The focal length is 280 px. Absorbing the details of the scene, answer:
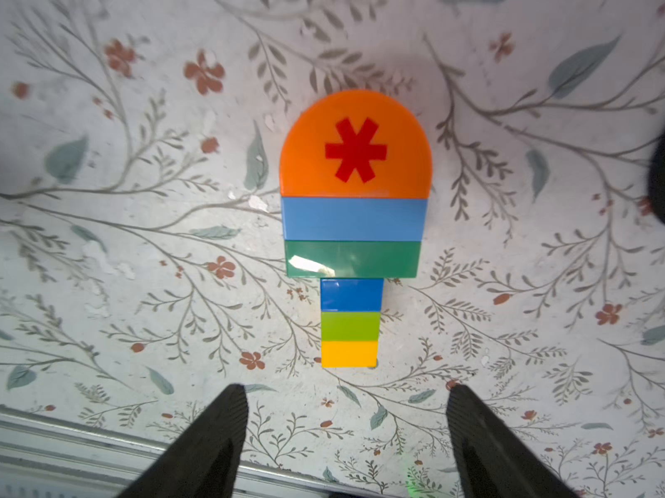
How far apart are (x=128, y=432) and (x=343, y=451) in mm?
185

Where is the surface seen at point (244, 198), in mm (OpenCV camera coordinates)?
(-47, -26, 154)

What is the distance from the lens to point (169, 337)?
199mm

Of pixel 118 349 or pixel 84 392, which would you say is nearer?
pixel 118 349

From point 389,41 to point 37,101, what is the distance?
16.4 centimetres

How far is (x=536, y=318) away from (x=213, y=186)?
0.221m

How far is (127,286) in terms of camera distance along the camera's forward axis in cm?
18.1

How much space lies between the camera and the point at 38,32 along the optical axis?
124 millimetres

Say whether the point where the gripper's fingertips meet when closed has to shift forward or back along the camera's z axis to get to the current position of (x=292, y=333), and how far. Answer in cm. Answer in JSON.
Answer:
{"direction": "forward", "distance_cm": 10.0}

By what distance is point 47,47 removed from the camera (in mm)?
126

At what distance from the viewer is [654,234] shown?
0.517 ft

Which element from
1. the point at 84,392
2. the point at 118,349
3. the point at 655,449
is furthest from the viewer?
the point at 655,449

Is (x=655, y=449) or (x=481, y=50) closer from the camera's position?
(x=481, y=50)

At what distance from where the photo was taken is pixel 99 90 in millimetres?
133

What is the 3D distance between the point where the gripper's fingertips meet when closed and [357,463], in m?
0.222

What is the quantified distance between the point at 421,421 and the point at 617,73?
0.250 meters

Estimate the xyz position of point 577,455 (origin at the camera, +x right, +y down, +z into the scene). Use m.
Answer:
(0.235, 0.184, 0.258)

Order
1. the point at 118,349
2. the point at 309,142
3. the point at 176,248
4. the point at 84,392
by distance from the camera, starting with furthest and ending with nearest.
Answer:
1. the point at 84,392
2. the point at 118,349
3. the point at 176,248
4. the point at 309,142

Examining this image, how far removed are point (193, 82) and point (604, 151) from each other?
20.7 centimetres

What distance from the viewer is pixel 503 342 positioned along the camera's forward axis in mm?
197

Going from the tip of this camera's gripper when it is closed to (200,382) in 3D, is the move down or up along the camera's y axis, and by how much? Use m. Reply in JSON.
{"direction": "down", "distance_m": 0.046}

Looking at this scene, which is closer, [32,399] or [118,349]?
[118,349]

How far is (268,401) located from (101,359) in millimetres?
123

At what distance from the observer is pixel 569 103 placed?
0.421ft

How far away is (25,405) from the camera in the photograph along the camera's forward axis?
23.3 cm

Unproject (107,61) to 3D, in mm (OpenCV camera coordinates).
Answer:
(-99, -78, 128)

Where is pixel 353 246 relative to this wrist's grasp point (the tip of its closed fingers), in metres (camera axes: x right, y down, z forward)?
(0.004, -0.050, 0.027)
